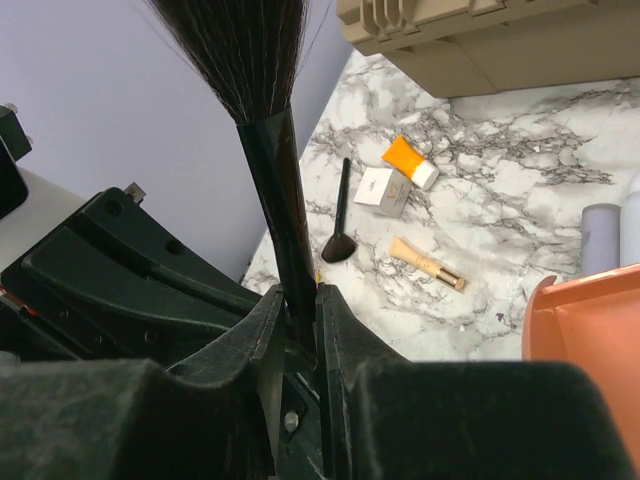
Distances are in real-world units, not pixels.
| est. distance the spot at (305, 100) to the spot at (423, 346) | 0.581m. |
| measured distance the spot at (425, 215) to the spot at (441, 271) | 0.094m. |
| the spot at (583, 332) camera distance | 0.211m. |
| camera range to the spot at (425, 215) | 0.535m. |
